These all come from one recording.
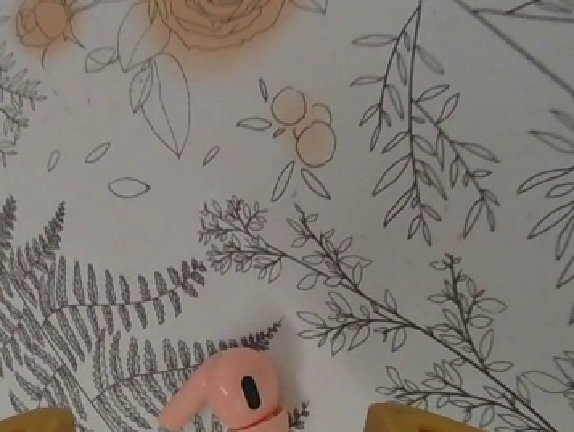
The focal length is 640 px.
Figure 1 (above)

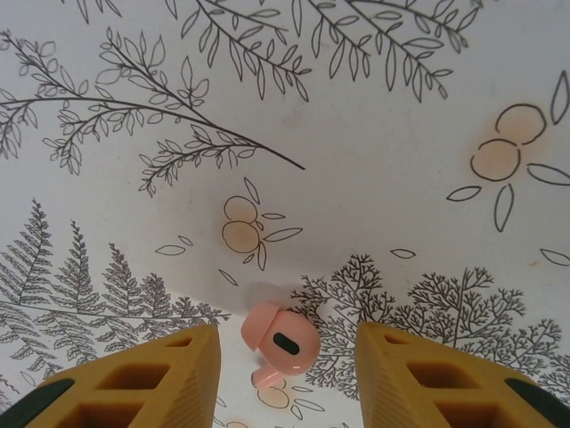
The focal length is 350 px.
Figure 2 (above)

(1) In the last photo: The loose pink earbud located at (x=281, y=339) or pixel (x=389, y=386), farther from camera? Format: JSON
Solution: {"result": "loose pink earbud located at (x=281, y=339)"}
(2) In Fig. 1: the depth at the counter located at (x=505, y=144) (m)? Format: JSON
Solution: {"result_m": 0.122}
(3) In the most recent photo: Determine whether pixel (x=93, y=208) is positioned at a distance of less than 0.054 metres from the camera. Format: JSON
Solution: {"result": false}
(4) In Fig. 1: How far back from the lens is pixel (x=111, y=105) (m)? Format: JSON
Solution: {"result_m": 0.158}
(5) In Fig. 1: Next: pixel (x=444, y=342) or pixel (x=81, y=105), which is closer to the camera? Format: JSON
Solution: {"result": "pixel (x=444, y=342)"}
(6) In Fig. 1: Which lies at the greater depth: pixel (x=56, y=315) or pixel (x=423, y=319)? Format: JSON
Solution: {"result": "pixel (x=56, y=315)"}
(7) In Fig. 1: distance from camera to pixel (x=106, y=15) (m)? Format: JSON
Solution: {"result_m": 0.159}
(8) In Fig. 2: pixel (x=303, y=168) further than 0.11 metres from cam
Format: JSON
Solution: {"result": false}
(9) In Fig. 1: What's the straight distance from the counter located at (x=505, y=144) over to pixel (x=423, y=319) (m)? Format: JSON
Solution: {"result_m": 0.037}
